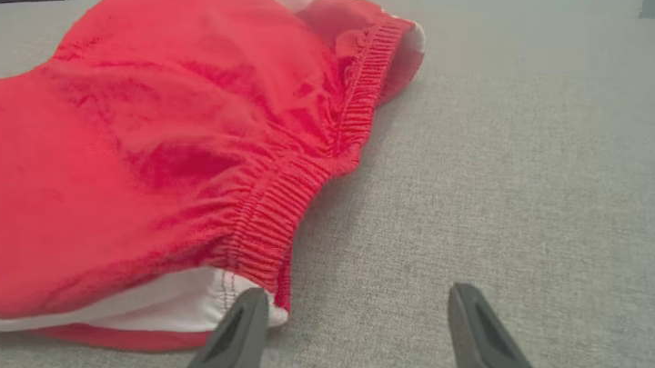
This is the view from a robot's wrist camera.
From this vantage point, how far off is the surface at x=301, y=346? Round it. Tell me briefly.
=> The range from the camera to the surface at x=301, y=346 is 15 centimetres.
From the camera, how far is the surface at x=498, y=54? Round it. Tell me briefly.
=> Seen from the camera, the surface at x=498, y=54 lies at a depth of 29 centimetres.
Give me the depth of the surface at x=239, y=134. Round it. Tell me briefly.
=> The surface at x=239, y=134 lies at roughly 20 centimetres from the camera.
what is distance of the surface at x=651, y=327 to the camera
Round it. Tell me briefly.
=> The depth of the surface at x=651, y=327 is 14 centimetres.
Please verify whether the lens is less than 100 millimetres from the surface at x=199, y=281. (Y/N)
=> N.
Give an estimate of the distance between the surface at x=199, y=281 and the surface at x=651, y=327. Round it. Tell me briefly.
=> From the surface at x=199, y=281 to the surface at x=651, y=327 it is 15 centimetres.
